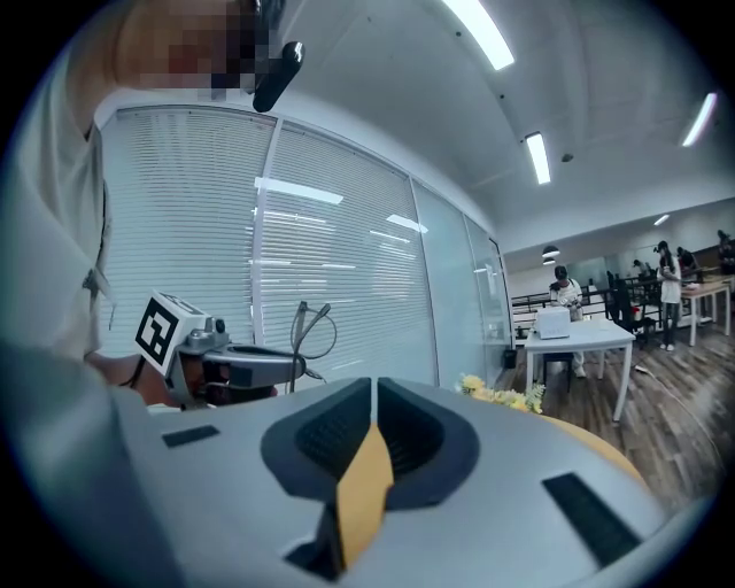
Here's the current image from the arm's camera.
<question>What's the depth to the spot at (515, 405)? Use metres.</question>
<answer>Somewhere near 0.23 metres.</answer>
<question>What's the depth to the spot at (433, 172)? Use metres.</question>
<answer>Somewhere near 1.71 metres.</answer>
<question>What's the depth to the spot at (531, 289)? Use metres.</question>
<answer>Somewhere near 4.15 metres.</answer>
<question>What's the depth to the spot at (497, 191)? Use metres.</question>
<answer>Somewhere near 3.03 metres.</answer>
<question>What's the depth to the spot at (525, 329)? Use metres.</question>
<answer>Somewhere near 3.36 metres.</answer>
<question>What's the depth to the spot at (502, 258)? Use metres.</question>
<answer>Somewhere near 3.27 metres.</answer>
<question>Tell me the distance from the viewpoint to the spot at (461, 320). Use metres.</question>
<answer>1.52 metres from the camera.</answer>
